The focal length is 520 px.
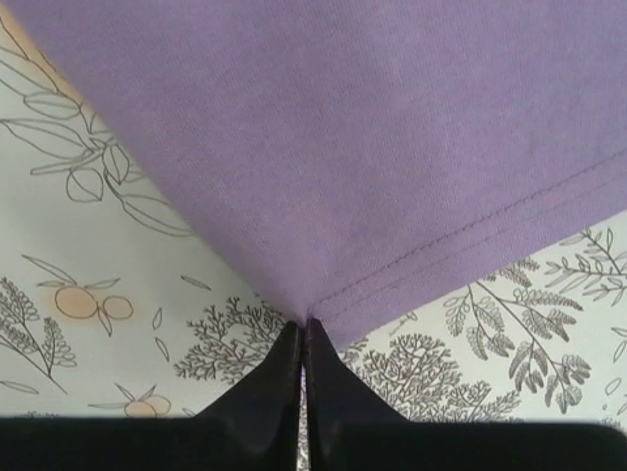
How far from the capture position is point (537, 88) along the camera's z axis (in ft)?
0.41

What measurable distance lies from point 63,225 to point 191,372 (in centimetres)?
6.0

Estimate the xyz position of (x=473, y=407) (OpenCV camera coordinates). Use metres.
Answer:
(0.060, 0.064, 0.189)

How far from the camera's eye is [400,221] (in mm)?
137

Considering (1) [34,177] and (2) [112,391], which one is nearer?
(1) [34,177]

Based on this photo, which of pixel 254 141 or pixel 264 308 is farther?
pixel 264 308

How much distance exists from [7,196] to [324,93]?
78 mm

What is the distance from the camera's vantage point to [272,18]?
108mm

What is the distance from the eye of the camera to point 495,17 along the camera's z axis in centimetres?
11.5

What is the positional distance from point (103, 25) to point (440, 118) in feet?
0.25

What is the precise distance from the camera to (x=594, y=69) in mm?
124

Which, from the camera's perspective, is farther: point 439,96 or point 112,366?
point 112,366

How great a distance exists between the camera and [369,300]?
149 mm

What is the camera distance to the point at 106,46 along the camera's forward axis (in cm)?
10.5

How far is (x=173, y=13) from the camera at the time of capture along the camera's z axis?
0.10m

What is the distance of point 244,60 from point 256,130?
1.5 cm

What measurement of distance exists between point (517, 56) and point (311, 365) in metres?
0.08

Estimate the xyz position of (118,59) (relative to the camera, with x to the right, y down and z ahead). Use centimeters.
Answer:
(-4.0, -3.6, 10.7)

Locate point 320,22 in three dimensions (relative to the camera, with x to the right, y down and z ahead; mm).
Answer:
(1, -44, 110)

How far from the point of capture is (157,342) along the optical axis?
5.90 inches

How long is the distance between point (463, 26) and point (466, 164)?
3.3cm
